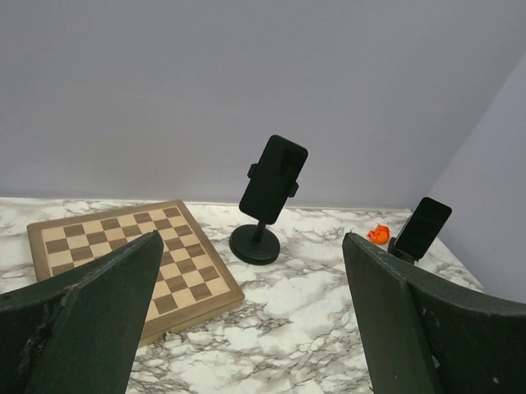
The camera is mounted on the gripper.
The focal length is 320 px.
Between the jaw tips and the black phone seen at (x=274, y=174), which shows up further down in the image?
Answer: In the image, the jaw tips appear further down.
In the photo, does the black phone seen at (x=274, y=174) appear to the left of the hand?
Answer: no
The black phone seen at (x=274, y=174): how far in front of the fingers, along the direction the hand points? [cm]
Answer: Around 30.1 centimeters to go.
